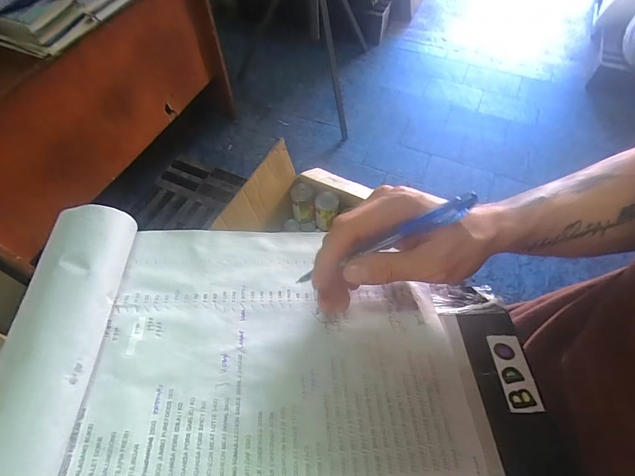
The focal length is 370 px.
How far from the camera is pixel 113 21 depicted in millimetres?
1198

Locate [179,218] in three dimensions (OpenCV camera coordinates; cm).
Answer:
(-56.4, -8.0, 152.6)

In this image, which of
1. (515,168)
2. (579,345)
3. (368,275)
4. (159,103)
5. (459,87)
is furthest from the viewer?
(459,87)

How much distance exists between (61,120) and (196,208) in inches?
21.53

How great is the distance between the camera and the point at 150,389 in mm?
247

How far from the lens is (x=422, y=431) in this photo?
0.248m

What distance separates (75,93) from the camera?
1.198 meters

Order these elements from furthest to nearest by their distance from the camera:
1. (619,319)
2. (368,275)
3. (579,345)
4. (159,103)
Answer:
1. (159,103)
2. (579,345)
3. (619,319)
4. (368,275)

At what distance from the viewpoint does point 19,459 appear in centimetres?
20.0

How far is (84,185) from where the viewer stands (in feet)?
4.591

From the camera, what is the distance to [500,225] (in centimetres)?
27.8

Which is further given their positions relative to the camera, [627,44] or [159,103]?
[627,44]

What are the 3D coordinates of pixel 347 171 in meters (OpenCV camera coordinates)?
(0.157, -0.346, 1.926)

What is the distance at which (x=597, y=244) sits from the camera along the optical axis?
324 mm

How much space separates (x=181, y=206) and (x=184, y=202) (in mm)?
20

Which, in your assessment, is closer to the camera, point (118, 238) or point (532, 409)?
point (532, 409)

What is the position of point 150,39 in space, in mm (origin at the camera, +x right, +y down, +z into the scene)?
(-617, -734, 1380)

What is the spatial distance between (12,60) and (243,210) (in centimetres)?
79.0

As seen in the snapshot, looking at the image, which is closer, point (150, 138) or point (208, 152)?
point (150, 138)

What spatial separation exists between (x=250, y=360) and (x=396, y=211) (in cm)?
14.7

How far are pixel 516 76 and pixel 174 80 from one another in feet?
6.495

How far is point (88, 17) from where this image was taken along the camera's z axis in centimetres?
112.0

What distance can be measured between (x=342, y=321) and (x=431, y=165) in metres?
1.790
